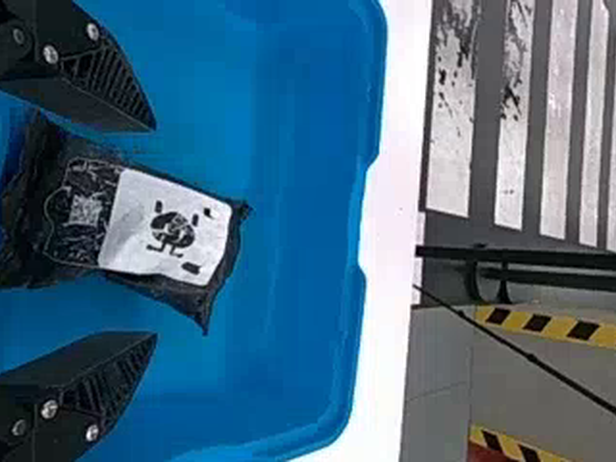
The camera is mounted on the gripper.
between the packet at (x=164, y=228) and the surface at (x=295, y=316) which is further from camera the surface at (x=295, y=316)
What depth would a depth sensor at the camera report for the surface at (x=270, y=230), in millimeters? 334 mm
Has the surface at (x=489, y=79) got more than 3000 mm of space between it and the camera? no
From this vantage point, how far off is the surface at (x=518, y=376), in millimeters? 2082 mm
